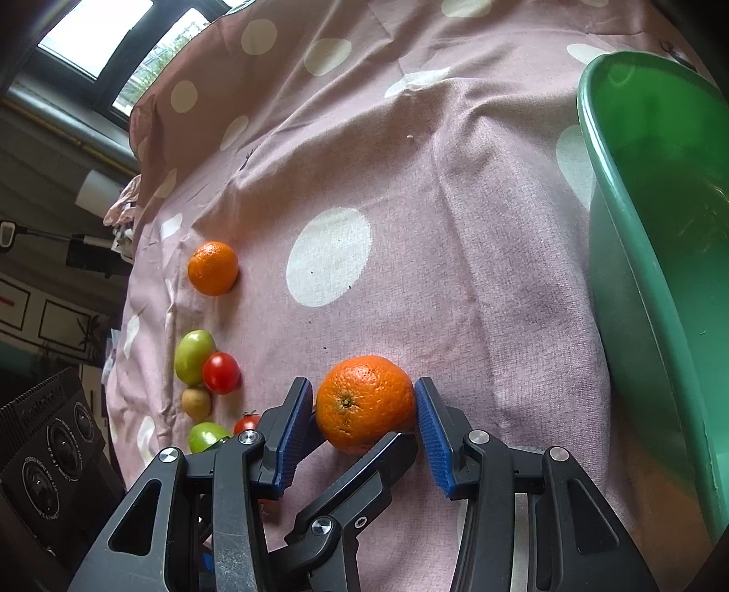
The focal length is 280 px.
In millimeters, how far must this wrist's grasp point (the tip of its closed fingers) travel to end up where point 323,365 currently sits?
38

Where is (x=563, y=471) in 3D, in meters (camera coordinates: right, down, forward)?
(0.057, 0.045, 0.055)

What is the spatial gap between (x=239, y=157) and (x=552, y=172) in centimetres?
35.5

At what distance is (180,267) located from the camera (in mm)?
231

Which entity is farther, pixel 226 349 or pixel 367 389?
pixel 226 349

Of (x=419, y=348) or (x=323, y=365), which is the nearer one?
(x=419, y=348)

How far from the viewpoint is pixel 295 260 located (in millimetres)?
194

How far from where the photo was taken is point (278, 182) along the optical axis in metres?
0.199

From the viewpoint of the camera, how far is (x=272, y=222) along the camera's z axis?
212 millimetres

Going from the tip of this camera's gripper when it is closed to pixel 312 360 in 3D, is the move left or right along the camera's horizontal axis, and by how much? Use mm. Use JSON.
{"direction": "left", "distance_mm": 31}

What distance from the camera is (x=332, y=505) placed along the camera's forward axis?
0.250 feet

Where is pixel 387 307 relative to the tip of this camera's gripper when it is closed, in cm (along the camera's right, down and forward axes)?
(1.1, -3.9, 1.9)

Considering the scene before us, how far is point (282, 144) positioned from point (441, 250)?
19.4 centimetres

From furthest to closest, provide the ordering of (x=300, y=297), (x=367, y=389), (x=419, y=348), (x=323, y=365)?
(x=300, y=297) → (x=323, y=365) → (x=419, y=348) → (x=367, y=389)

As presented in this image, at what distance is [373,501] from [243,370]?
0.147 m

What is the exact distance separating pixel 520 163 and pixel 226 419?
0.248 metres

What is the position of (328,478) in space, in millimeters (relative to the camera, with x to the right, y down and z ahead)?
(-19, 91, 135)

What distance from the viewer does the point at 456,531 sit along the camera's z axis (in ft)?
0.300

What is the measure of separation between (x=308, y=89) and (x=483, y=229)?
1.024 feet

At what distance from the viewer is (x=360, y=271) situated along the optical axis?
16.4 centimetres

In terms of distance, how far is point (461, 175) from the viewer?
12.2 cm

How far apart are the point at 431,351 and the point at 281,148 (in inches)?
8.43

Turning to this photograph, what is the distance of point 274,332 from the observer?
0.184 meters

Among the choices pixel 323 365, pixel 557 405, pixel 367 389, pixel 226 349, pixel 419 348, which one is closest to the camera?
pixel 557 405

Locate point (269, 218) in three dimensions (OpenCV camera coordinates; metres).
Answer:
(-0.077, -0.077, 0.212)

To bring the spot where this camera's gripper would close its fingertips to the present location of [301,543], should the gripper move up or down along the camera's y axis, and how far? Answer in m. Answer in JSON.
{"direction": "down", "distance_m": 0.031}
